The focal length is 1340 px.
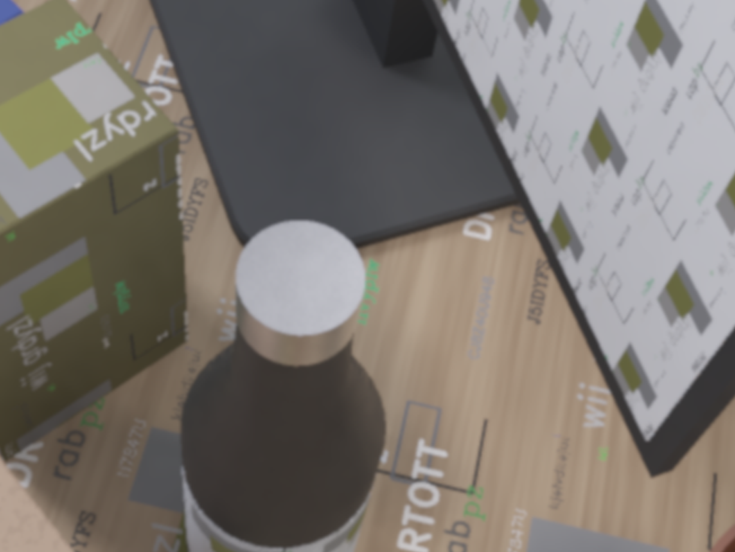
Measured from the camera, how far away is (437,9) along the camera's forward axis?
0.499 meters

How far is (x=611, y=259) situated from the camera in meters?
0.410

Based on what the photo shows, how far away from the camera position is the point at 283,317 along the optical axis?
30.8 cm

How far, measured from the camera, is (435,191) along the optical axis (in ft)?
1.932

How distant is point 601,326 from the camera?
0.432 metres

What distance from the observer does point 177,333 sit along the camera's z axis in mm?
541
